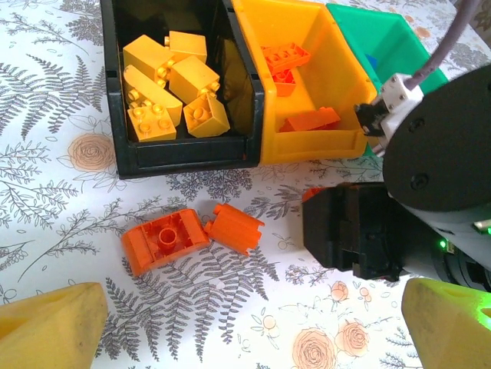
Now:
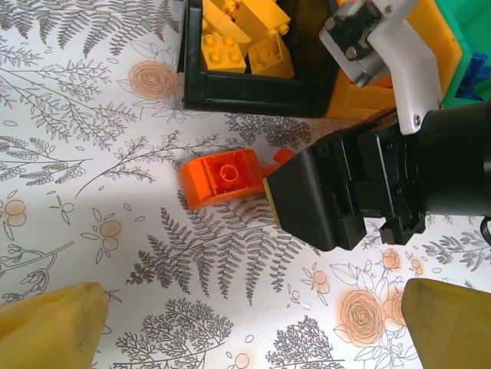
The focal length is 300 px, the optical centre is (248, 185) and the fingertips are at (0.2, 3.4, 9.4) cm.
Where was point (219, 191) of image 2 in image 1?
[159, 255]
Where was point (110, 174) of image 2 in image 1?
[53, 253]
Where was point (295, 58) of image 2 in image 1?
[229, 111]
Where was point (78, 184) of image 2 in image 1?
[20, 267]
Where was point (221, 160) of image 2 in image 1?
[160, 224]
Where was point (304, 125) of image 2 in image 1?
[245, 173]
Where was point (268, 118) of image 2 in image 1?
[208, 172]
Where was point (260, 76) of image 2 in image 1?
[191, 139]
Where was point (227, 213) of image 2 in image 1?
[173, 272]
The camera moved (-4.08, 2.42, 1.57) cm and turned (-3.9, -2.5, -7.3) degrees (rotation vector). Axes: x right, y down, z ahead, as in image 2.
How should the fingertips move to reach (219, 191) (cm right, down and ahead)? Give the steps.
Match in image 1: (159, 255)
Lens distortion: small
With the camera's turn undone = (159, 255) rotated by (3.9, 2.5, 7.3) degrees = (167, 222)
Parallax in x = 167 - 219 = -52 px
Pixels from centre = 167 - 248 = -81 px
Depth = (focal length * move right - pixels from centre * move ahead) / parallax = (300 * (-4.08) - (-81) * 1.57) / (-52) = (-1224 - (-127.17)) / (-52) = -1096.83 / (-52) = 21.1 cm
Right of the camera = (x - centre x) * depth / focal length = (219 - 248) * 21.1 / 300 = -2.0 cm
Down from the camera = (y - centre y) * depth / focal length = (191 - 185) * 21.1 / 300 = 0.4 cm
From the fingertips = (right, down, depth) - fingertips = (-2.0, 0.4, 21.1) - (0.2, 3.4, 9.4) = (-2.2, -3.0, 11.7) cm
Between the fingers? no
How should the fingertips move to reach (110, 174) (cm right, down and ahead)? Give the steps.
Match in image 1: (53, 253)
Lens distortion: small
With the camera's turn undone = (53, 253) rotated by (3.9, 2.5, 7.3) degrees = (67, 207)
Parallax in x = 67 - 110 = -43 px
Pixels from centre = 67 - 248 = -181 px
Depth = (focal length * move right - pixels from centre * move ahead) / parallax = (300 * (-4.08) - (-181) * 1.57) / (-43) = (-1224 - (-284.17)) / (-43) = -939.83 / (-43) = 21.9 cm
Right of the camera = (x - centre x) * depth / focal length = (110 - 248) * 21.9 / 300 = -10.1 cm
Down from the camera = (y - centre y) * depth / focal length = (174 - 185) * 21.9 / 300 = -0.8 cm
From the fingertips = (right, down, depth) - fingertips = (-10.1, -0.8, 21.9) - (0.2, 3.4, 9.4) = (-10.3, -4.2, 12.5) cm
Between the fingers? no
